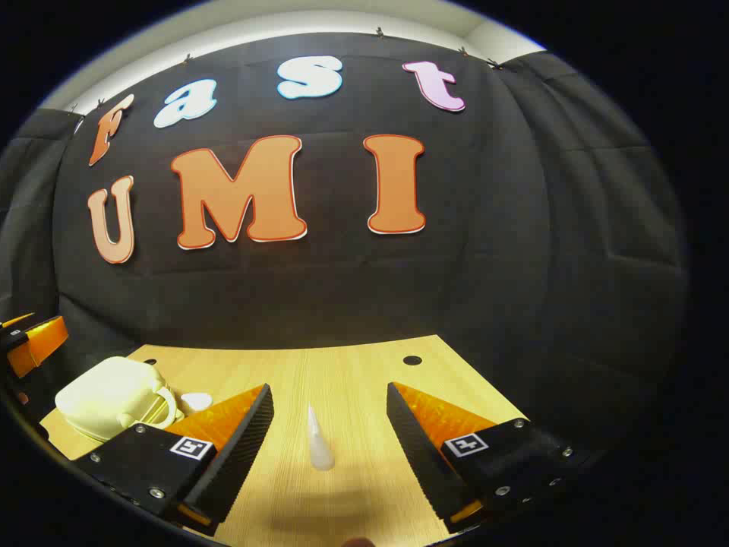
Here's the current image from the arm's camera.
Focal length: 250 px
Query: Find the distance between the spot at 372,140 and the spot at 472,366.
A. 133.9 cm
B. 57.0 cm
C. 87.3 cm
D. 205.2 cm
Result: C
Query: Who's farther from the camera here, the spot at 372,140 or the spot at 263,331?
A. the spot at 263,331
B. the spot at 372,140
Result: A
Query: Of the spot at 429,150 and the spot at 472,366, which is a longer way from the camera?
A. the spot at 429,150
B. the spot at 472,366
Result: B
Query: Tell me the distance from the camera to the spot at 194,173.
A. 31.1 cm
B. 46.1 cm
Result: B
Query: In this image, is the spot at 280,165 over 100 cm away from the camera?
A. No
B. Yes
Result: A
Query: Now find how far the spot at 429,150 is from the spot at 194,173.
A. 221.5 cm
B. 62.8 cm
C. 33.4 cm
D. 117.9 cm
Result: B
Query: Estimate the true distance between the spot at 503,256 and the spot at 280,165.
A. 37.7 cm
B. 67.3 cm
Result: B
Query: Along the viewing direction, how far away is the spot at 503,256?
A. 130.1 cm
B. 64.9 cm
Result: B
